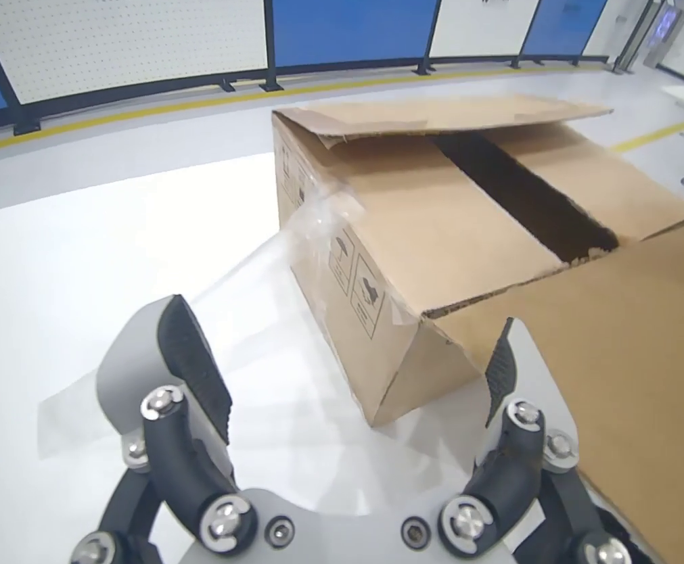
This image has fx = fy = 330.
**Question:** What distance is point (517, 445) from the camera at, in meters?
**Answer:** The camera is 0.072m from point (517, 445).

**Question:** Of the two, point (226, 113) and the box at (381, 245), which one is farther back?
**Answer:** Probably point (226, 113).

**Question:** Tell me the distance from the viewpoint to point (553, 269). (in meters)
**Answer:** 0.177m, roughly.

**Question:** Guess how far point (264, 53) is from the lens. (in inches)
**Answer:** Maybe 88.0in.

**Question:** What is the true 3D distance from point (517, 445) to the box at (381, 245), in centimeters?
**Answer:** Roughly 12.6cm in a straight line.

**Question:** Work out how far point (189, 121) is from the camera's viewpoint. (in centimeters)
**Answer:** It's roughly 198.2cm from the lens.

